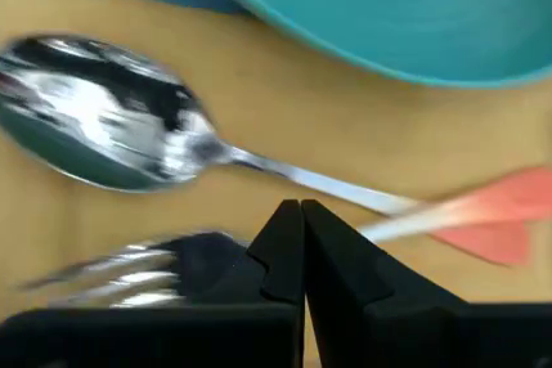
- Along the horizontal axis of the image, is the spoon near <92, 106> left or right of the yellow napkin near <414, 140>?
- left
- Which vertical direction in the image leads the gripper away from the spoon near <92, 106>?
- down
